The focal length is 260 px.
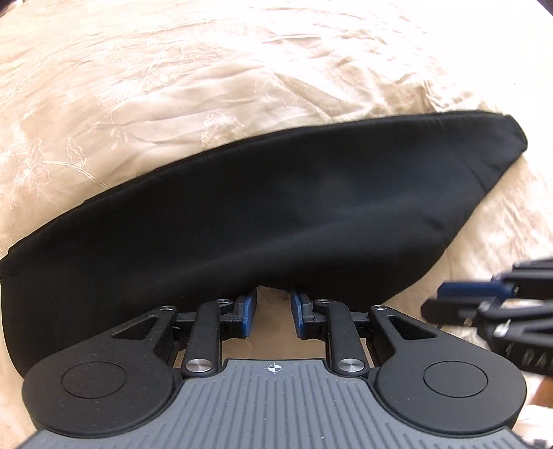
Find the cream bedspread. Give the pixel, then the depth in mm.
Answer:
(207, 86), 231 mm

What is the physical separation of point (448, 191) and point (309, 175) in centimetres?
16.5

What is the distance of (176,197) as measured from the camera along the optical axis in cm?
18.4

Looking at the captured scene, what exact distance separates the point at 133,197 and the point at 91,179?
0.054 m

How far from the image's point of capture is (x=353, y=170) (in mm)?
223

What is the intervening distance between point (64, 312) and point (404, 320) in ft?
0.675

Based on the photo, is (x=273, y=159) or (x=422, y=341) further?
(x=273, y=159)

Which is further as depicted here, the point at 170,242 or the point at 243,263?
the point at 170,242

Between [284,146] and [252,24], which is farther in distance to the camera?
[252,24]

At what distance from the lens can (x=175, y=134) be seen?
20.6 centimetres

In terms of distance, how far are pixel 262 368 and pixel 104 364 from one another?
45 millimetres

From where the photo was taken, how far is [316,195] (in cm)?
20.5

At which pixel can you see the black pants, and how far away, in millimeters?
(277, 214), 193 millimeters

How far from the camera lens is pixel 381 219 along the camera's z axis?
195 mm

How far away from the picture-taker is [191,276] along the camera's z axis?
0.157 metres

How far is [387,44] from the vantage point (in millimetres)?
347

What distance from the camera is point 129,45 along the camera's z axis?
0.826ft

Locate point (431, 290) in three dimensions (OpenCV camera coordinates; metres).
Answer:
(0.146, 0.058, 0.202)

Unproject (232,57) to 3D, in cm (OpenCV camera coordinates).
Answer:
(-5.0, -20.4, 25.3)
